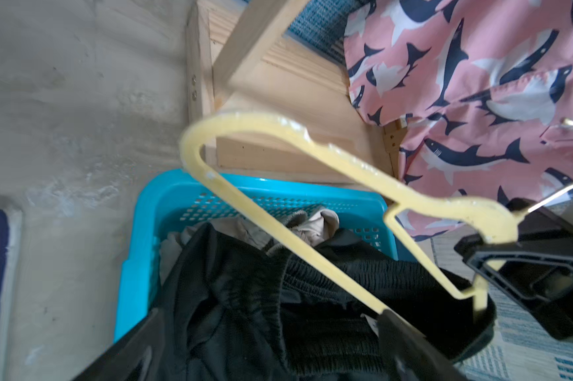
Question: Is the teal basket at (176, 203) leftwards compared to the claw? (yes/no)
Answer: yes

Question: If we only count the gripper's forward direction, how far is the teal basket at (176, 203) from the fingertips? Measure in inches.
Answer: 3.7 inches

